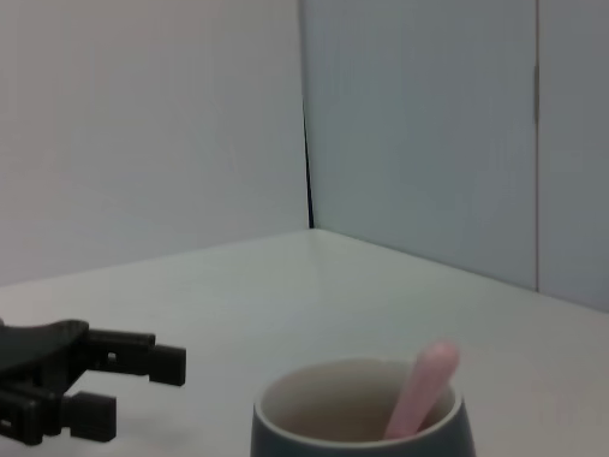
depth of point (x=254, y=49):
907 mm.
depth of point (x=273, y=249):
893 mm.
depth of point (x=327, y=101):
912 mm.
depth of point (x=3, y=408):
317 mm.
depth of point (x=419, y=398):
284 mm.
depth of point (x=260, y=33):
907 mm.
